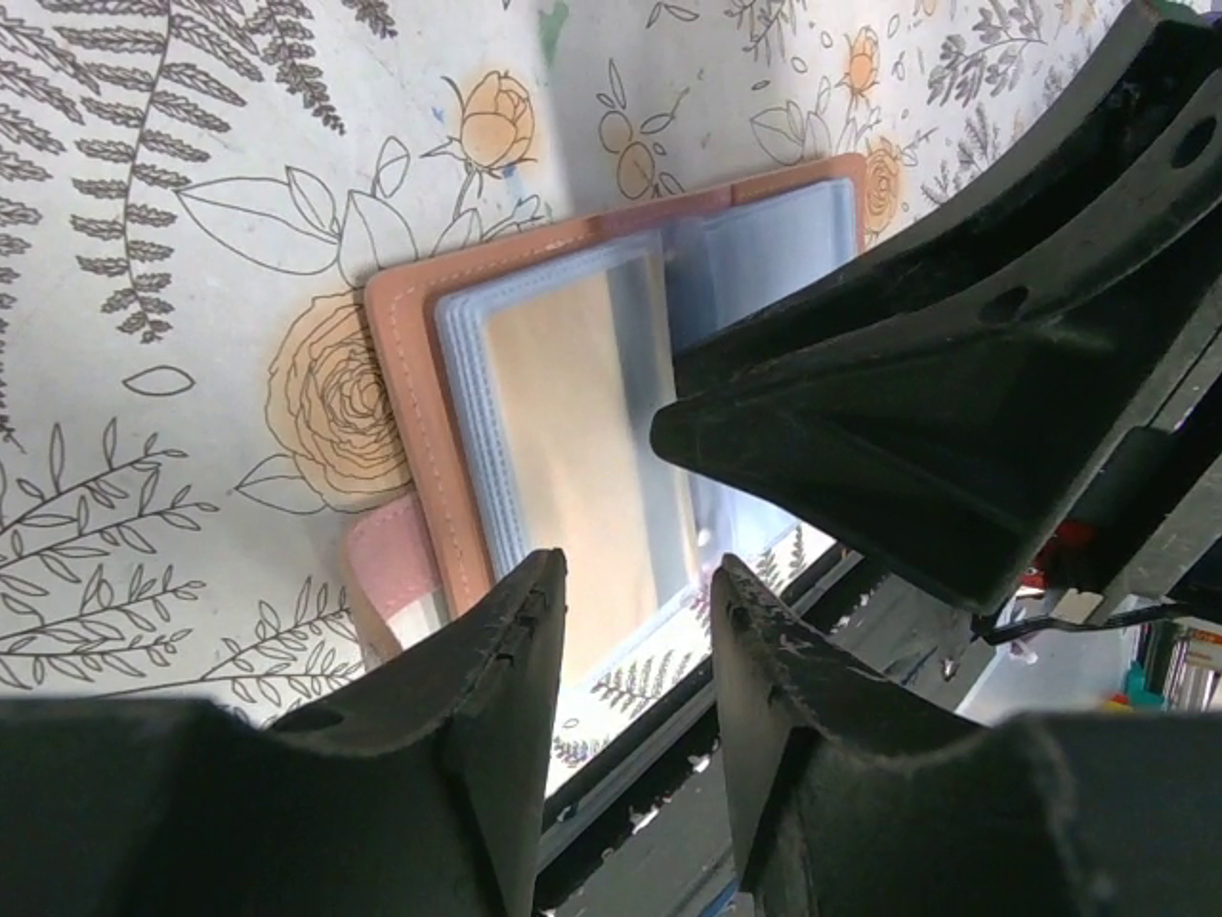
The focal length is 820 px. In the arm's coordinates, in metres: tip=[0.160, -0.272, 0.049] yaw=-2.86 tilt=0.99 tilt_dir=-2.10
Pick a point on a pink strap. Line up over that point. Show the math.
Pink strap: at (390, 549)
Spot straight below the gripper: (519, 531)
Gap right in the picture ≈ -0.025 m
Gap up in the picture ≈ 0.002 m
Picture right, in the arm's axes = (cos(yaw), sin(yaw)) = (cos(-2.86), sin(-2.86)) = (-0.961, -0.278)
Picture up, in the arm's axes = (-sin(yaw), cos(yaw)) = (0.278, -0.961)
Move = gap right × picture right + gap up × picture up = -0.025 × (-0.961, -0.278) + 0.002 × (0.278, -0.961) = (0.025, 0.005) m
Target = tip + move = (0.160, -0.272) + (0.025, 0.005) = (0.185, -0.267) m
Distance to move = √(0.025² + 0.005²) = 0.025 m
Already lined up (within 0.02 m)? 0.025 ≥ 0.02, so no
